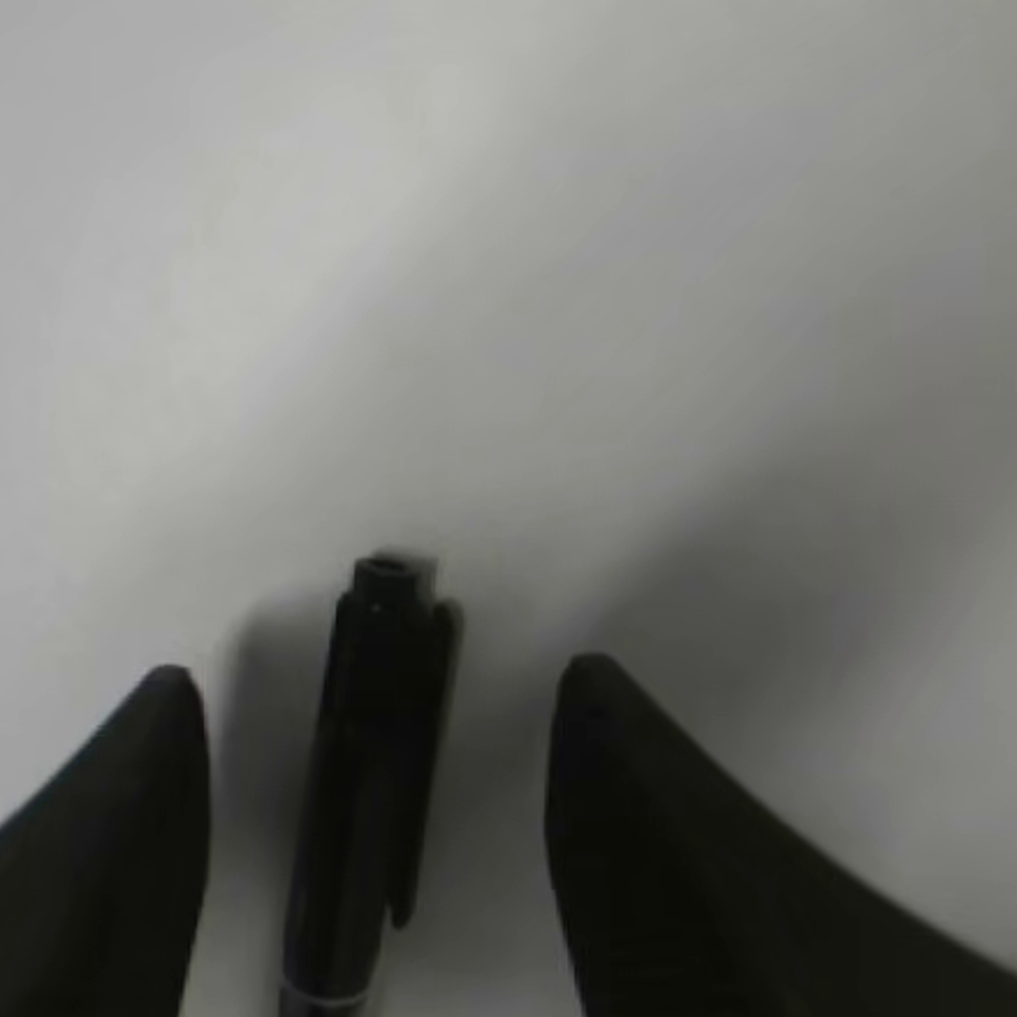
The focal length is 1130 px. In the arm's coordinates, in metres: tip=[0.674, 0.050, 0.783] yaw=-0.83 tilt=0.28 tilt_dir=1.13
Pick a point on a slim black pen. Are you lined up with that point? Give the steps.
Slim black pen: pixel (362, 814)
Spot straight below the gripper: (385, 731)
Offset right in the picture: about -0.003 m
Offset up in the picture: about -0.009 m
Picture right, in the arm's axes = (cos(yaw), sin(yaw)) = (cos(-0.83), sin(-0.83)) = (0.675, -0.738)
Picture up, in the arm's axes = (-sin(yaw), cos(yaw)) = (0.738, 0.675)
Move = offset right * picture right + offset up * picture up = -0.003 * (0.675, -0.738) + (-0.009) * (0.738, 0.675) = (-0.009, -0.004) m
New position = tip + move = (0.674, 0.050) + (-0.009, -0.004) = (0.665, 0.046) m
Length of the move = sqrt((-0.009)^2 + (-0.004)^2) = 0.010 m
Lined up (within 0.02 m)? 0.010 < 0.02, so yes
